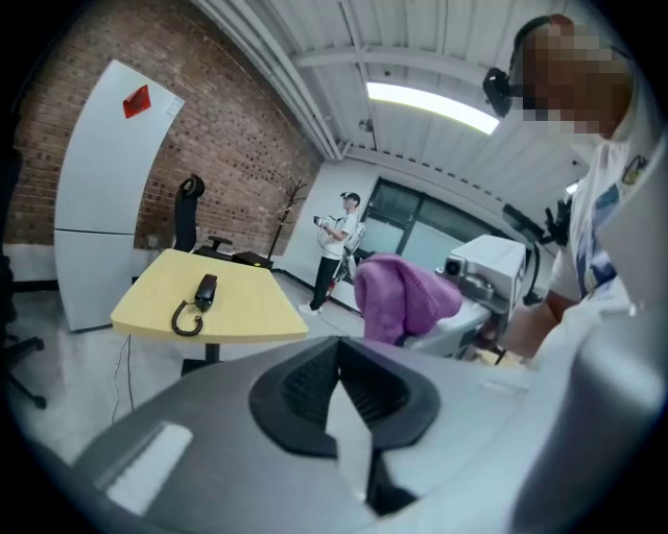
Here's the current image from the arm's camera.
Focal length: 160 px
> How much further away from here is the spot at pixel (308, 236) than the purple cloth at (402, 298)?
2.89 m.
> Judging by depth only, is the handset at (205, 292) nearer to the viewer than the spot at pixel (309, 215)? True or false?
True.
> Nearer to camera: the spot at pixel (374, 119), or the spot at pixel (292, 160)?
The spot at pixel (374, 119).
> Is the spot at pixel (255, 288) nearer the camera than the spot at pixel (309, 142) is? True or false?
True.
> Report the depth value at the spot at pixel (315, 226).
2.96 m.
